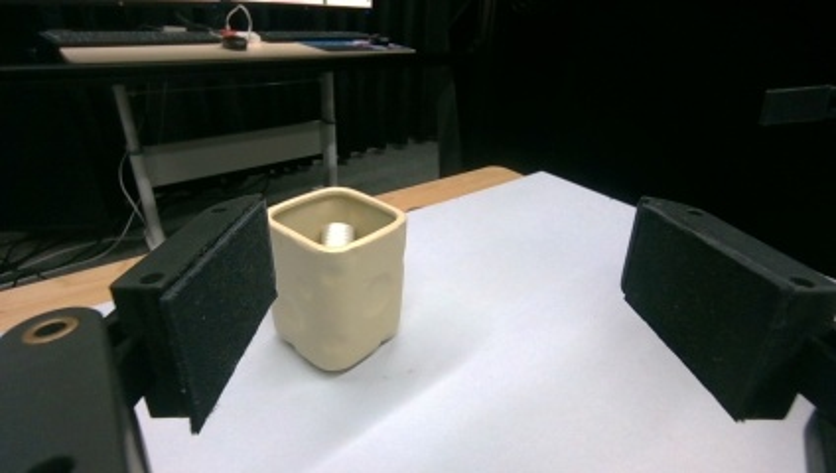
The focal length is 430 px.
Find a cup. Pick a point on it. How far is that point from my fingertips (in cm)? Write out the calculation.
Where the fingertips would meet: at (456, 244), depth ≈ 11.2 cm
Cup: at (338, 276), depth ≈ 26.4 cm
Forward = object depth − fingertip depth = 26.4 − 11.2 = 15.2 cm
Right of the fingertips ≈ -5.9 cm
Down from the fingertips ≈ 2.3 cm
Total distance = √(forward² + right² + down²) = √(15.2² + (-5.9)² + 2.3²) = 16.5 cm
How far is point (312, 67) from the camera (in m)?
1.19
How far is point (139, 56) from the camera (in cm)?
104.3
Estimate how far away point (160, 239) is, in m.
1.59
